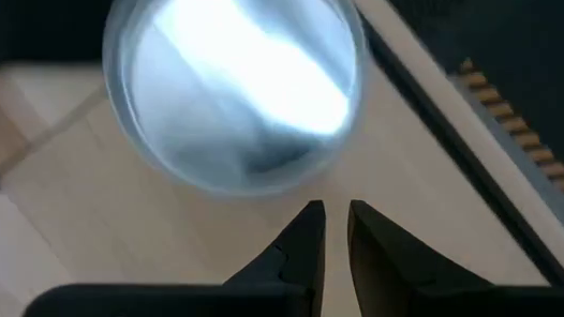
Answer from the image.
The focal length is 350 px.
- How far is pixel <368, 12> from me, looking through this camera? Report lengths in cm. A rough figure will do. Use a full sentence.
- Measured from the camera, pixel <368, 12> is 19 cm away.
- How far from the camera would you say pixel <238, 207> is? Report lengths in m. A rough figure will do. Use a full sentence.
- Looking through the camera, pixel <238, 207> is about 0.18 m away.
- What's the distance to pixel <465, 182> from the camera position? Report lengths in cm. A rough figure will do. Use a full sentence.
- Along the camera's viewing axis, pixel <465, 182> is 18 cm out.
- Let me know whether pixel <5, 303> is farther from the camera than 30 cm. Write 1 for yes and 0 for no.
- 0
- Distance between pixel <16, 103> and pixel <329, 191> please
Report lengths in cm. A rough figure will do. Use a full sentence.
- The estimated distance from pixel <329, 191> to pixel <16, 103> is 20 cm.
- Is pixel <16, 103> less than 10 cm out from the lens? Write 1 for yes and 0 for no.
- 0
